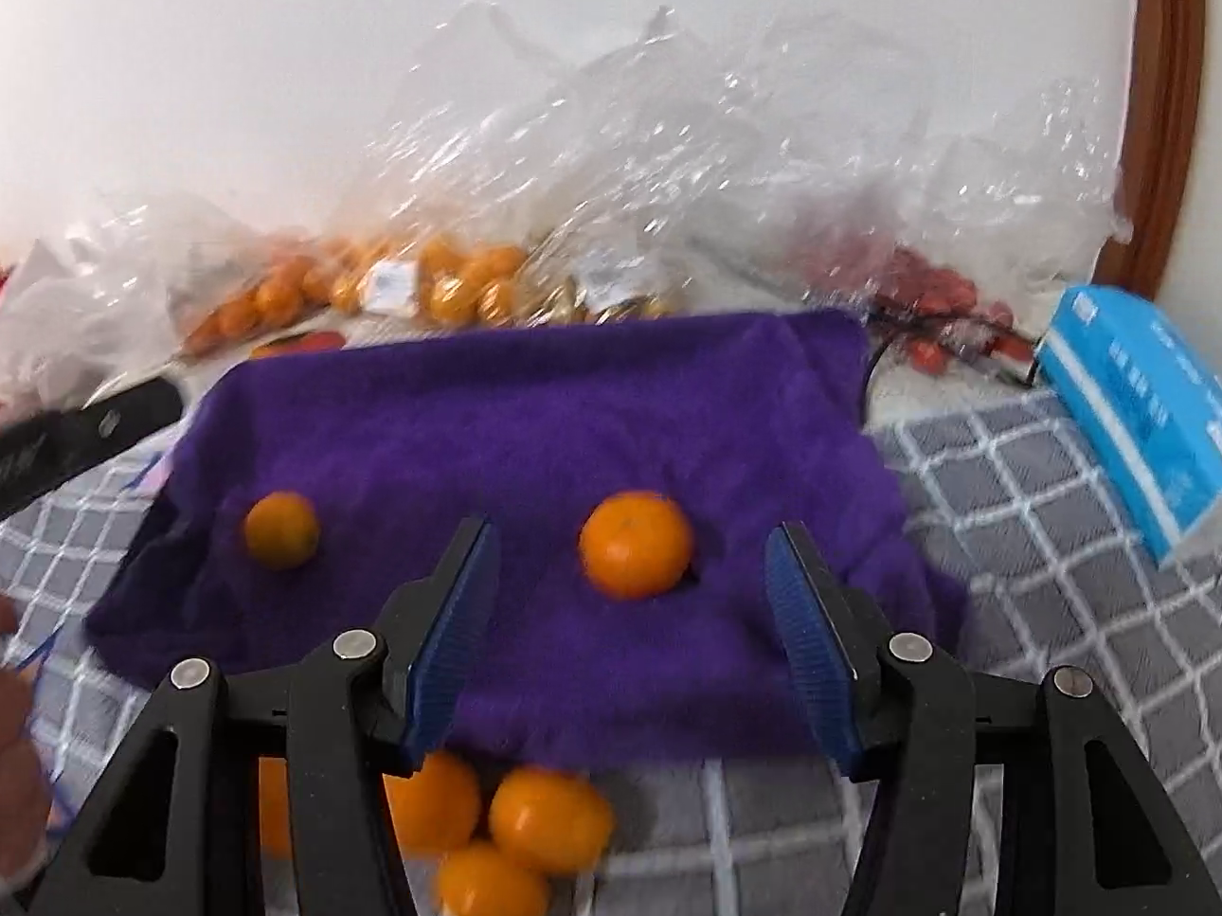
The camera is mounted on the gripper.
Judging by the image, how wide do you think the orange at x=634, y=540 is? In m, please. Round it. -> I'd estimate 0.04 m.
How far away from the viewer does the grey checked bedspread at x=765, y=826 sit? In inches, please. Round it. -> 5 in or so.
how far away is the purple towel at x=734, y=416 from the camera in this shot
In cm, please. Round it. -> 29 cm, roughly.
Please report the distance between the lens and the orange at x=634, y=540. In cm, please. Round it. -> About 20 cm.
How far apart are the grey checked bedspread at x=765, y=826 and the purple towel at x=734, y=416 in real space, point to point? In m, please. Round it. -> Straight line: 0.19 m.
